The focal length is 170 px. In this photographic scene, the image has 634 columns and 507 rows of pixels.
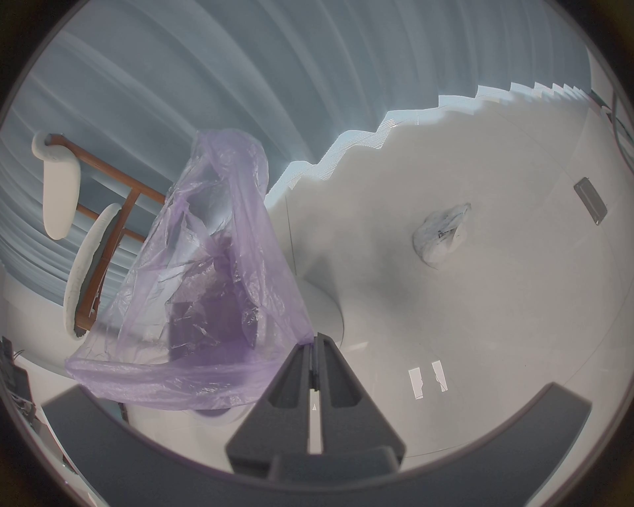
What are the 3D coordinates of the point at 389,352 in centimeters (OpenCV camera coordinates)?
(12.4, 16.8, 25.2)

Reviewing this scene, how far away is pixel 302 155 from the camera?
1.628ft

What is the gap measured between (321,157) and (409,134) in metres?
0.284

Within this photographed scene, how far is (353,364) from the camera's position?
268 millimetres

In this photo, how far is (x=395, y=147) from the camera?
1.354 feet

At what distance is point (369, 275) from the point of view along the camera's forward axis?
1.084ft

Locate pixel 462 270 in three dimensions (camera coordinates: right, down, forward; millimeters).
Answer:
(262, 30, 246)

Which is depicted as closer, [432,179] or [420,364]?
[420,364]

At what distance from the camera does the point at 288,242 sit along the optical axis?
18.46 inches

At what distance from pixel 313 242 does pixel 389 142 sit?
376 millimetres

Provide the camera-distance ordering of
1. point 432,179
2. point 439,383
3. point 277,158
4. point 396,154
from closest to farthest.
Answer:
point 439,383, point 432,179, point 396,154, point 277,158

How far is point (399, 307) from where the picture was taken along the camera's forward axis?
0.905 feet

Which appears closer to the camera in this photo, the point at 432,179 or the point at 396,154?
the point at 432,179

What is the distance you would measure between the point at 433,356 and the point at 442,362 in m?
0.019

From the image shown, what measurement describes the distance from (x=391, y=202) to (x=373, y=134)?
28.7 cm

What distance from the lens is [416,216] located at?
0.322 metres

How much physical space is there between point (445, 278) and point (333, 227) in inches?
10.54

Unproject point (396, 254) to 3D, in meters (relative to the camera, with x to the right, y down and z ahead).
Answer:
(0.158, 0.002, 0.317)

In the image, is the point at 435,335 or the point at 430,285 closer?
the point at 435,335

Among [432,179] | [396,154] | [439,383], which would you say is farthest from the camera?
[396,154]

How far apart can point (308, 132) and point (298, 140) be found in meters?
0.035

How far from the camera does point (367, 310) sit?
0.305 meters

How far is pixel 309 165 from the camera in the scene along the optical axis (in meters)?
0.538
